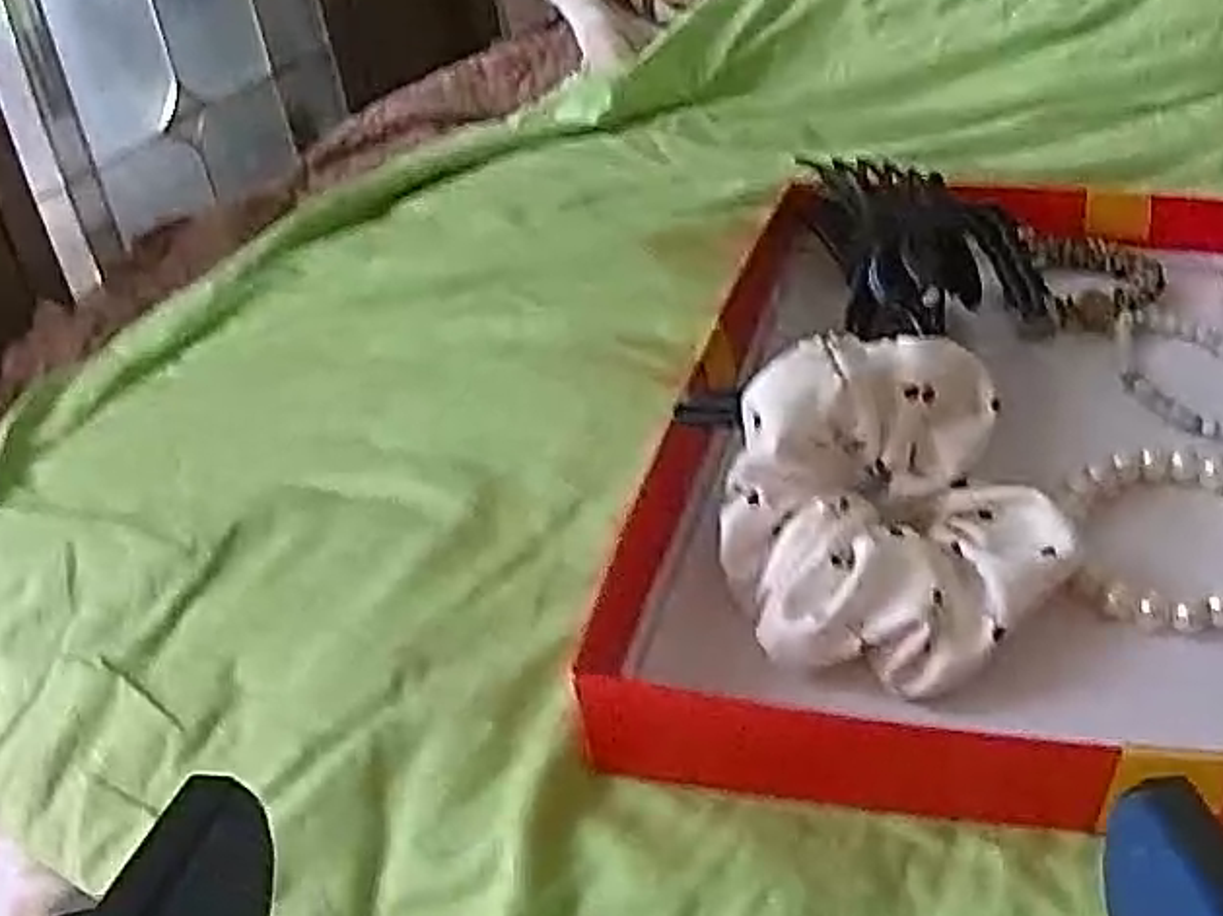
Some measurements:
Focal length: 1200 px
Pushing it toward the image centre, which direction does the white scrunchie go: right or left?
Answer:
Left
Swinging the camera to the right, is the white scrunchie lost from view later or earlier than the middle of the current shot?
Answer:
Later
